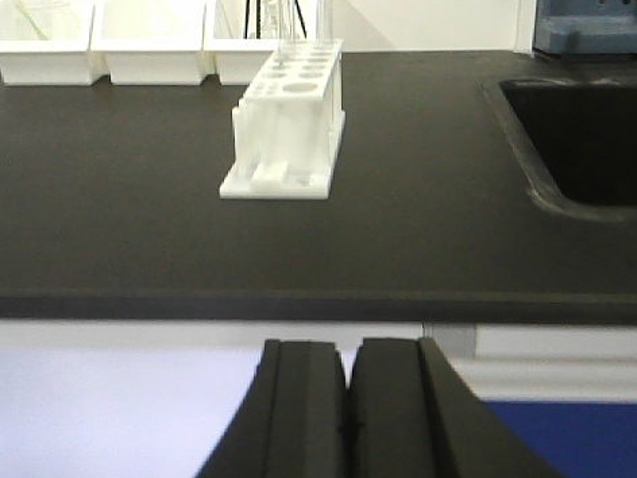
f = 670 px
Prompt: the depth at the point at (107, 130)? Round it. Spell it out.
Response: seventy-nine centimetres

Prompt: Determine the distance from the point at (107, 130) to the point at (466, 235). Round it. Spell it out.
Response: forty-seven centimetres

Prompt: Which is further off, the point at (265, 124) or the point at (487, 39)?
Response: the point at (487, 39)

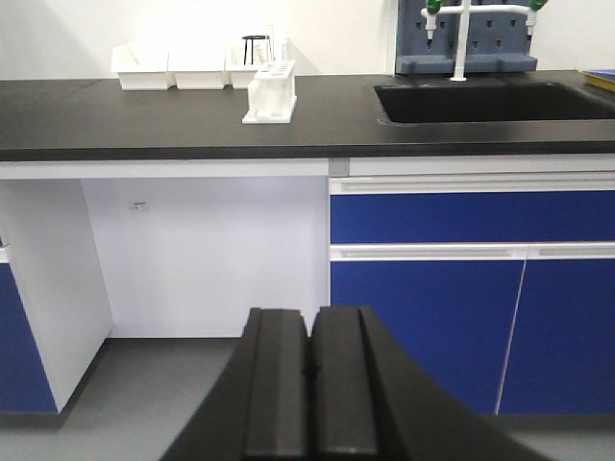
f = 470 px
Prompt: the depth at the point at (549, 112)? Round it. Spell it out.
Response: one hundred twenty-nine centimetres

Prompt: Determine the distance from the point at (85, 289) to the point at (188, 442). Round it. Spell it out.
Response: one hundred thirty-nine centimetres

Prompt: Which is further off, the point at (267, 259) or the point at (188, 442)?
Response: the point at (267, 259)

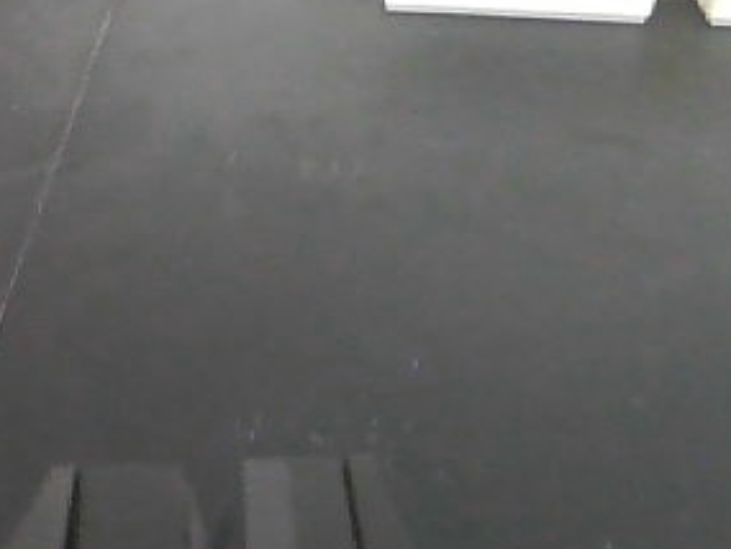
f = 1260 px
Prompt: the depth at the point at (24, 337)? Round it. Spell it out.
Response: thirty-nine centimetres

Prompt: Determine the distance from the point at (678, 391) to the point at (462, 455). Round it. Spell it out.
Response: eight centimetres

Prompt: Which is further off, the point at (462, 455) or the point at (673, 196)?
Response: the point at (673, 196)

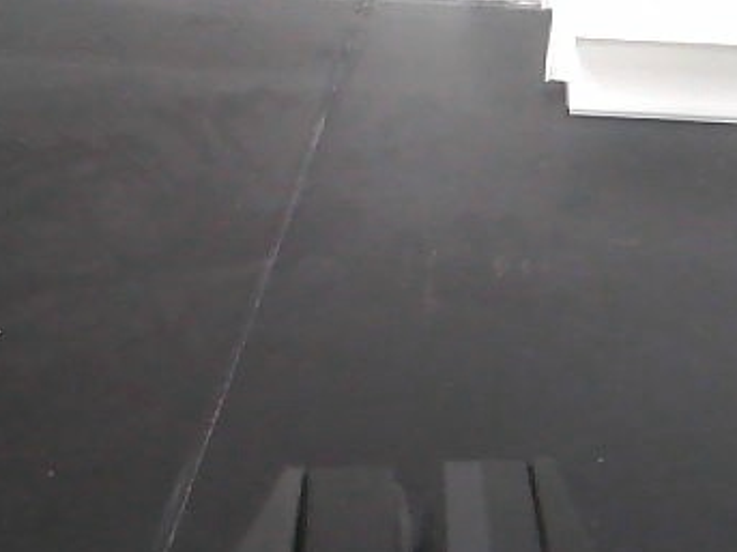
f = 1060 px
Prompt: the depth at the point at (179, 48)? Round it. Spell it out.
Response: sixty-six centimetres

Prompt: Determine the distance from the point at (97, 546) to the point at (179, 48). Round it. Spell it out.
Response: forty-one centimetres

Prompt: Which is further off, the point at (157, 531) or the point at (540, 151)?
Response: the point at (540, 151)

